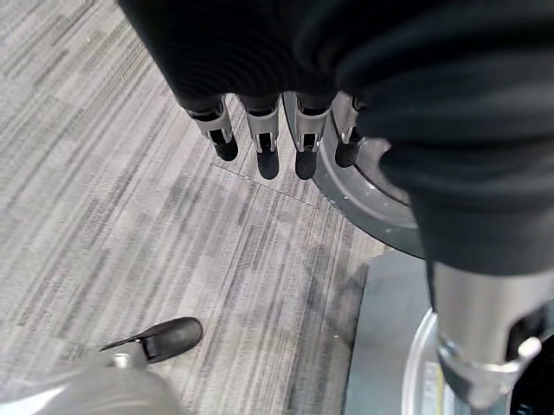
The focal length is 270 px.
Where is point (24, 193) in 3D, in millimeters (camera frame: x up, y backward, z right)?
(59, -505, -485)

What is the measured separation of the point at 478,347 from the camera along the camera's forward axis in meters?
0.070

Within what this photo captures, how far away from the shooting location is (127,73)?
24.82 inches

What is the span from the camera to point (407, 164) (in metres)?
0.058

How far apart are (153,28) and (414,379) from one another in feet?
1.601

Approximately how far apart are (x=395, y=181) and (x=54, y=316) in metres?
0.610

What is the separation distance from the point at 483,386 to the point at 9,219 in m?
0.691

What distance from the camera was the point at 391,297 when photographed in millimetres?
517

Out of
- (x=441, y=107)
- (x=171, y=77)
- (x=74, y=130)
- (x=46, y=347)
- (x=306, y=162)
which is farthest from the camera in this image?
(x=74, y=130)

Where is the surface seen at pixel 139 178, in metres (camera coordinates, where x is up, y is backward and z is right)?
(0.097, -0.573, -0.303)

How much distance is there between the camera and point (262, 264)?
592 mm

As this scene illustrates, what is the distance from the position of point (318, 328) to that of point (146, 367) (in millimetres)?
334

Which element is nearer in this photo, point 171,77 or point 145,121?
point 171,77

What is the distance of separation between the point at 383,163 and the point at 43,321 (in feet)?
2.023

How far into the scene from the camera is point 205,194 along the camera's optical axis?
1.978ft

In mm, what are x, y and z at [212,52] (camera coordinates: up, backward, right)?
(43, -68, -18)

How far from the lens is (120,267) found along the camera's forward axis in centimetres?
51.7

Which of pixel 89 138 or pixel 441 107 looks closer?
pixel 441 107

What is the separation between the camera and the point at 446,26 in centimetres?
4.1

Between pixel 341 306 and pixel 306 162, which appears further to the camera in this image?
pixel 341 306

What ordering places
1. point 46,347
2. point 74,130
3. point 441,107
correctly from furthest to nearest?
point 74,130 > point 46,347 > point 441,107

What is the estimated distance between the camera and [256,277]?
0.581 metres

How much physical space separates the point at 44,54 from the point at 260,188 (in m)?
0.551
